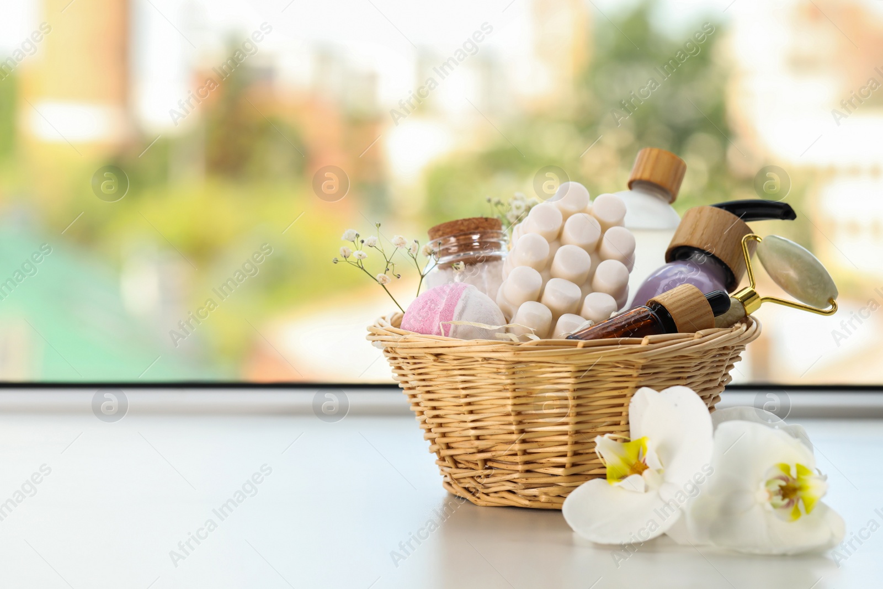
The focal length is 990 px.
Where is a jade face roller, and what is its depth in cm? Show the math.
Location: (786, 276)
Endpoints: (733, 293), (830, 275)
Size in the image = sqrt((830 - 733)^2 + (293 - 275)^2) = 99 px
Actual size ≈ 6.2 cm
Distance = focal length * actual size / size in the image = 990 * 6.2 / 99 = 62.0 cm
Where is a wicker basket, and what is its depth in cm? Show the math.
Location: (540, 401)
Endpoints: (418, 419), (759, 332)
Size in the image = sqrt((759 - 418)^2 + (419 - 332)^2) = 352 px
Actual size ≈ 20.6 cm
Distance = focal length * actual size / size in the image = 990 * 20.6 / 352 = 57.9 cm
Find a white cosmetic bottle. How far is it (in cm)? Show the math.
Location: (651, 209)
Endpoints: (638, 304), (660, 149)
Size in the image = sqrt((660 - 638)^2 + (304 - 149)^2) = 157 px
Actual size ≈ 11.2 cm
Distance = focal length * actual size / size in the image = 990 * 11.2 / 157 = 70.6 cm
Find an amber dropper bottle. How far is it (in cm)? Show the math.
Location: (663, 314)
Endpoints: (568, 337), (728, 300)
Size in the image = sqrt((728 - 568)^2 + (337 - 300)^2) = 164 px
Actual size ≈ 9.6 cm
Distance = focal length * actual size / size in the image = 990 * 9.6 / 164 = 58.0 cm
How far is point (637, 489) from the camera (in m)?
0.556
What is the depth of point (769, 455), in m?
0.544
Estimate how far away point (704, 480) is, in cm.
54.1
